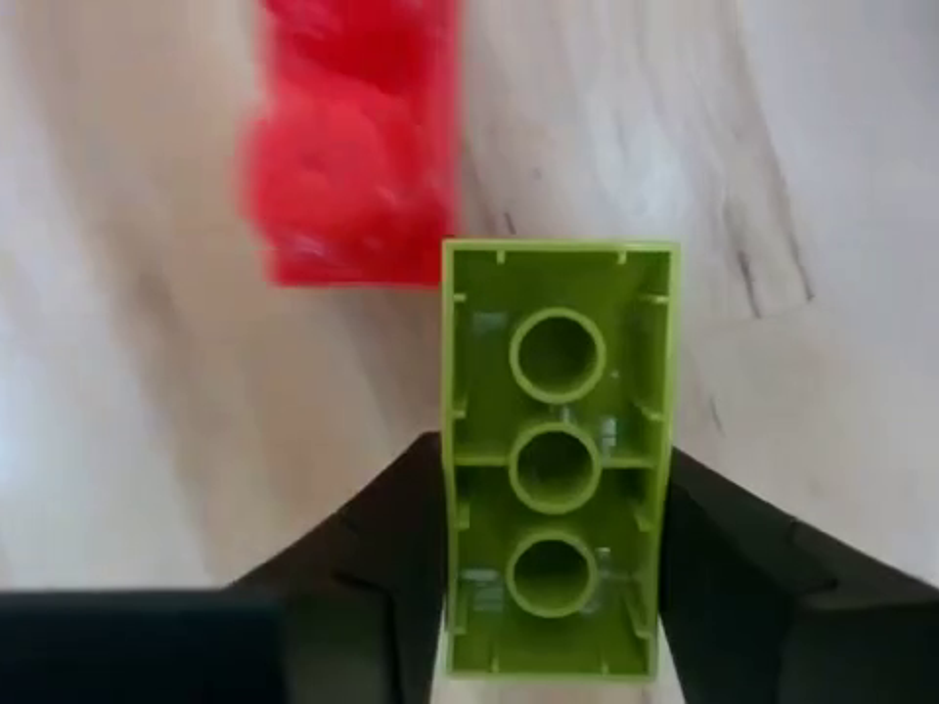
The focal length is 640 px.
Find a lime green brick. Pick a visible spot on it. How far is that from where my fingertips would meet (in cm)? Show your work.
Where the fingertips would meet: at (548, 463), depth ≈ 10.9 cm
Lime green brick: at (556, 306), depth ≈ 9.7 cm
Ahead = object depth - fingertip depth = 9.7 - 10.9 = -1.2 cm
Right of the fingertips ≈ 0.0 cm
Down from the fingertips ≈ -2.6 cm
Total distance = √(ahead² + right² + down²) = √((-1.2)² + 0.0² + (-2.6)²) = 2.9 cm
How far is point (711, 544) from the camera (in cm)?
7.4
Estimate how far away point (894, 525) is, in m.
0.12
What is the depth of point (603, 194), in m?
0.12
